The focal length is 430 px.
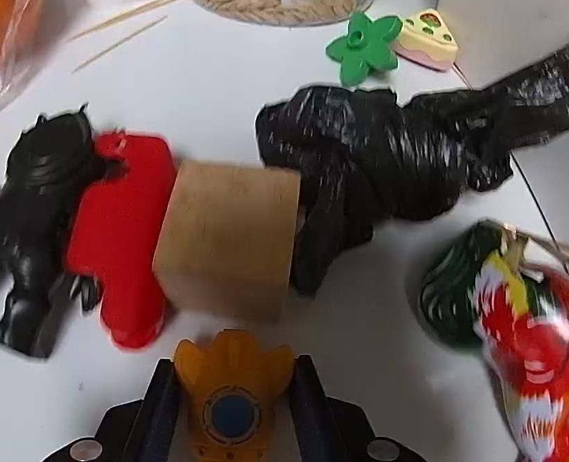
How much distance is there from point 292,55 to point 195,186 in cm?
11.9

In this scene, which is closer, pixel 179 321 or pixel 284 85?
pixel 179 321

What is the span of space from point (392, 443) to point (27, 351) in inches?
4.34

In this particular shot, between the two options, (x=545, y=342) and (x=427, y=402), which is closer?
(x=545, y=342)

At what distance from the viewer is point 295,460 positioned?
0.116 metres

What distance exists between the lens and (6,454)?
105mm

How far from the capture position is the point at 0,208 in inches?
4.65

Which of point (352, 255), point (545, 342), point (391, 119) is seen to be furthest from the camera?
point (352, 255)

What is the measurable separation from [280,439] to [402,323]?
0.057 meters

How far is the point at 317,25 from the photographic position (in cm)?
21.8

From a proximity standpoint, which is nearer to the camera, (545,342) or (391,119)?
(545,342)

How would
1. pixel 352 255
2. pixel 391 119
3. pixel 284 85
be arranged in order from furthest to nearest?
pixel 284 85
pixel 352 255
pixel 391 119

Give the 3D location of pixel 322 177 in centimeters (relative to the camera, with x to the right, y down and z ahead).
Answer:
(1.1, -1.6, 12.2)

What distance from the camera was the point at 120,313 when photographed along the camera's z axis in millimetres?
114

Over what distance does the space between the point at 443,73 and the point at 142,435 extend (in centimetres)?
22.1

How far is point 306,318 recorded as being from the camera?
0.138 m

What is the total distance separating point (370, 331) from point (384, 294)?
1.4 centimetres

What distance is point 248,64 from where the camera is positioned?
19.7 centimetres

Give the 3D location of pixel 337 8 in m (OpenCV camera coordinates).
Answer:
(0.033, -0.126, 0.218)

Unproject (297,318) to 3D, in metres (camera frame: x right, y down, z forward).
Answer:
(0.005, 0.029, 0.138)

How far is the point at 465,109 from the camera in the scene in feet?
0.408

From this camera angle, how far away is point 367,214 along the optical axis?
13.0cm

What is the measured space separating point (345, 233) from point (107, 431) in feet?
0.284
